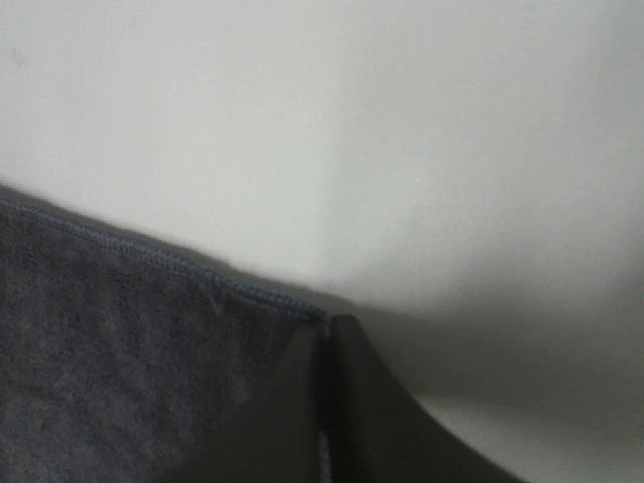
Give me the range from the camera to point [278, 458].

65 millimeters

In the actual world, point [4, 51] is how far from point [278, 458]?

172 millimeters

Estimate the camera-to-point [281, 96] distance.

126 millimeters

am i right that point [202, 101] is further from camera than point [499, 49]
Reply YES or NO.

YES

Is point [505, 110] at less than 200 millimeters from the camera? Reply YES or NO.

YES

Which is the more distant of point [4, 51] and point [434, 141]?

Point [4, 51]

